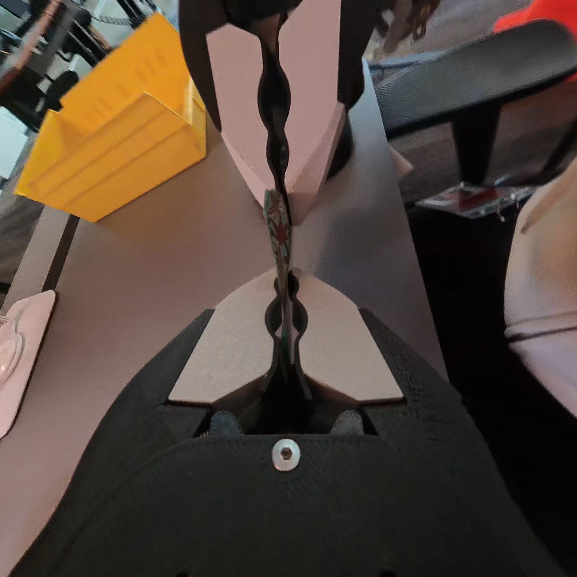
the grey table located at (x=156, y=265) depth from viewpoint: 0.33 m
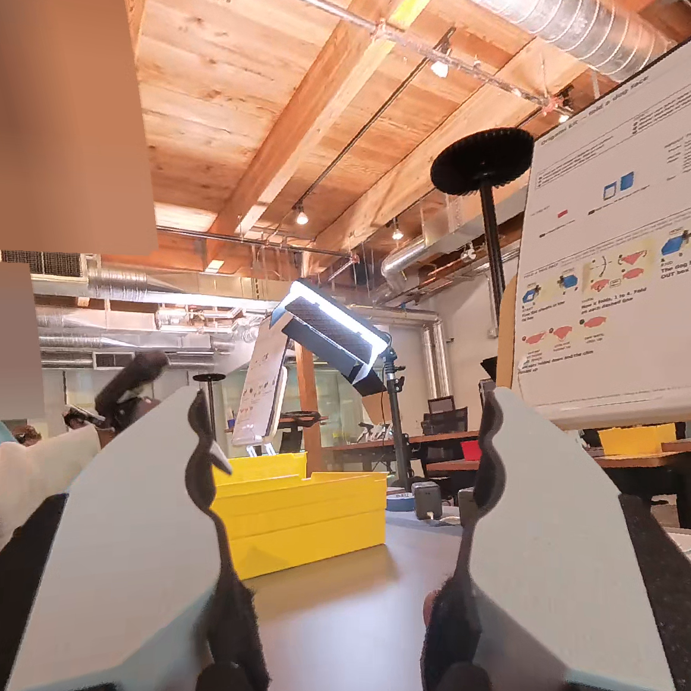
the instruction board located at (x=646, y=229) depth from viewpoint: 0.55 m
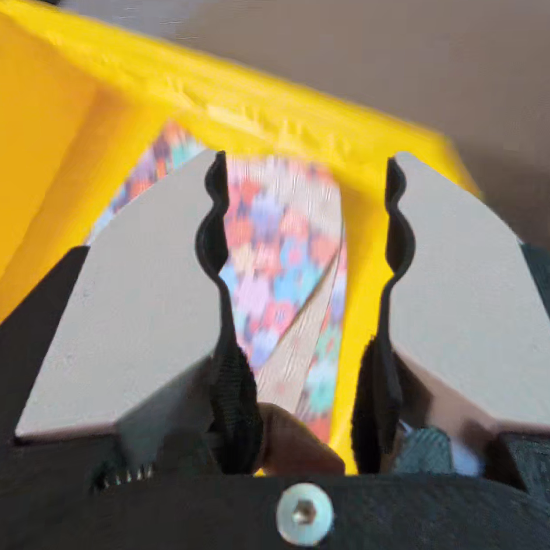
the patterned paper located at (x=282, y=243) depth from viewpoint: 0.26 m
